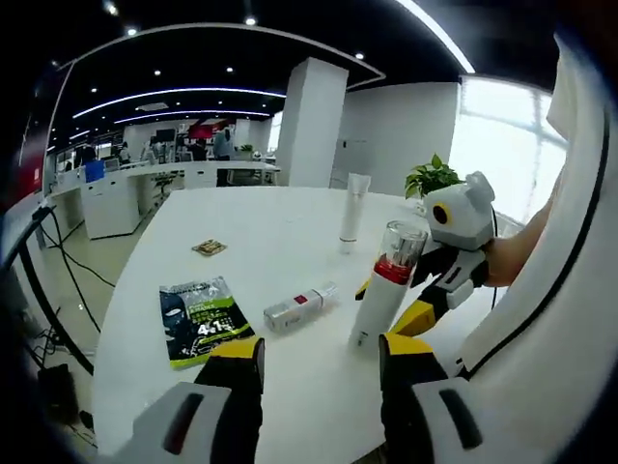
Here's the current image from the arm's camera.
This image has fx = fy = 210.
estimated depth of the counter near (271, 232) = 0.538m
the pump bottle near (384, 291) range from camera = 0.193m
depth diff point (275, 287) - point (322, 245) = -0.178m
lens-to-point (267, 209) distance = 0.726m
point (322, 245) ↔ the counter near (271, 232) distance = 0.141m
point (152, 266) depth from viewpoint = 0.305m
